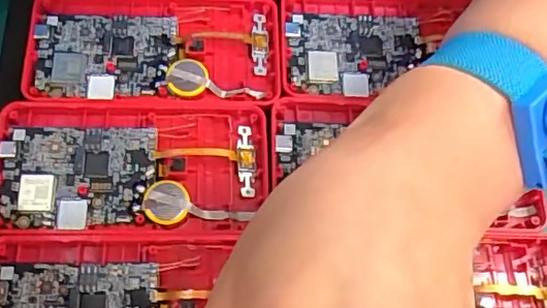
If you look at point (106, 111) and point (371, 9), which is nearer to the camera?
point (106, 111)

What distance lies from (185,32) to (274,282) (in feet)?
0.585

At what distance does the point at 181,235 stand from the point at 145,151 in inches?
1.65

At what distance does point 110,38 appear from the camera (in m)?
0.279

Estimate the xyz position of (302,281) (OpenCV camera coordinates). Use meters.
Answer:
(0.007, 0.031, 0.143)

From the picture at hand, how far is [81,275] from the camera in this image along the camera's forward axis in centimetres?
23.2

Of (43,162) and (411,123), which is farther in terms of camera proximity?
(43,162)

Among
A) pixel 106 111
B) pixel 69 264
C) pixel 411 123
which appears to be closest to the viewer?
pixel 411 123

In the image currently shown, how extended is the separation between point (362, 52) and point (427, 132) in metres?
0.121

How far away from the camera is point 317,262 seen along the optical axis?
146 mm

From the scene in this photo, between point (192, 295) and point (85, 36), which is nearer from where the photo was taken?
point (192, 295)

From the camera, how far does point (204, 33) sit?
28.8 centimetres

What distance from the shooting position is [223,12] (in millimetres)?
298

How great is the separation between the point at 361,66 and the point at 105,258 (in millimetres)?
152

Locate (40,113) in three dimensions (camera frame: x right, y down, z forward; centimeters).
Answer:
(-10.7, -1.9, 25.8)

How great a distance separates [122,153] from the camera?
255 millimetres

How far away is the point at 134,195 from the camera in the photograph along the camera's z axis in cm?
24.9

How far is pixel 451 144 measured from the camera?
0.586ft

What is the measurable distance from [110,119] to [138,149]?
0.79 inches

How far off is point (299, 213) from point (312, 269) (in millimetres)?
20

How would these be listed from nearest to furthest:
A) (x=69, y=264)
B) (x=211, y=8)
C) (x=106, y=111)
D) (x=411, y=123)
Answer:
(x=411, y=123) → (x=69, y=264) → (x=106, y=111) → (x=211, y=8)

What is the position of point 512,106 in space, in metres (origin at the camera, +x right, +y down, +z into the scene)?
(0.073, -0.014, 0.183)

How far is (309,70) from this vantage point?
0.284 meters
